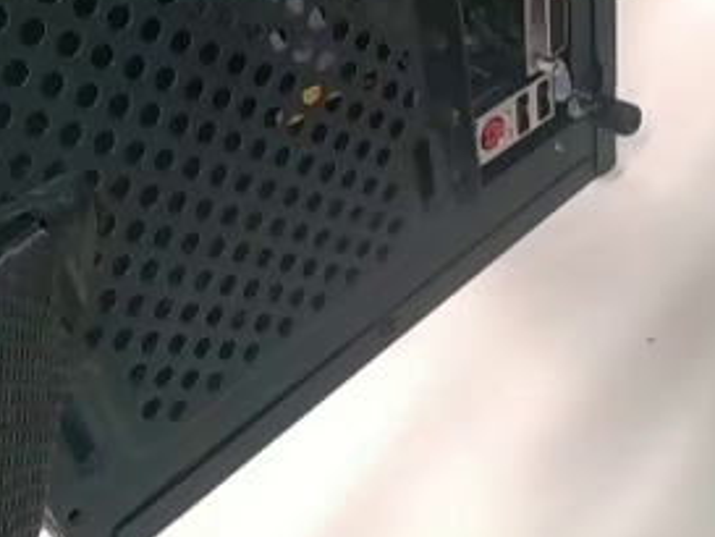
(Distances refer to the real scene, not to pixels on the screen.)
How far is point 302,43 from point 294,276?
0.188 ft

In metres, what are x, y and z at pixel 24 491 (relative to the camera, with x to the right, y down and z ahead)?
(-0.027, 0.018, 0.085)

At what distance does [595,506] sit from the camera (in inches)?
9.27

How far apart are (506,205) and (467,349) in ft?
0.144

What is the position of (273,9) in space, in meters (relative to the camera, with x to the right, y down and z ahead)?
(-0.017, -0.051, 0.199)

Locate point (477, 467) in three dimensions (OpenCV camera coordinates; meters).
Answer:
(0.028, 0.046, 0.248)

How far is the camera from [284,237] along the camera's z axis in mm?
232

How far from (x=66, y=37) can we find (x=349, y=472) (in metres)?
0.128

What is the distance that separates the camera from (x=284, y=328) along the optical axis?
24.6cm

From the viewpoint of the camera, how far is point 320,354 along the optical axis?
26.0cm

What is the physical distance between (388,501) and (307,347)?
4.1 cm

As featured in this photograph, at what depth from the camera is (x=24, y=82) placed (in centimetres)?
17.0

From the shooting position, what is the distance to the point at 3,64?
0.165 metres

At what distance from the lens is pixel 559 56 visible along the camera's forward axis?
0.276 m

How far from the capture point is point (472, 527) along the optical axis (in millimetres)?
237

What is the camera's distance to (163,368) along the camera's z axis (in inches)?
8.83
